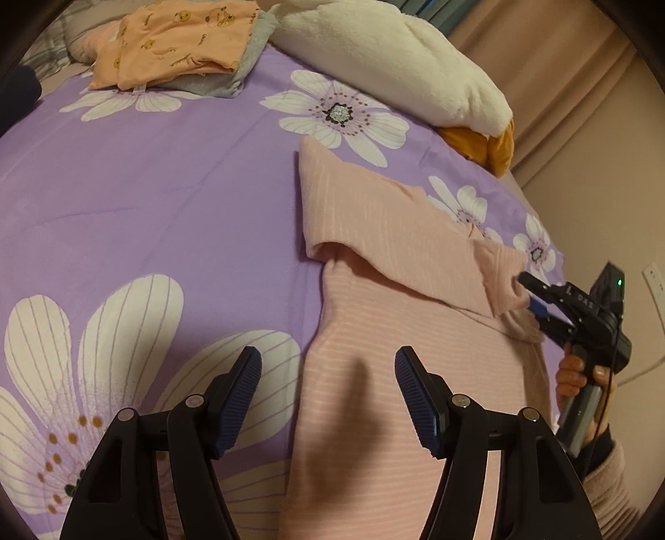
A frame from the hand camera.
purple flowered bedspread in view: Yes
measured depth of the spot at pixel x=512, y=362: 243mm
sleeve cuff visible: Yes
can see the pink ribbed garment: Yes
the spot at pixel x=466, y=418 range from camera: 65mm
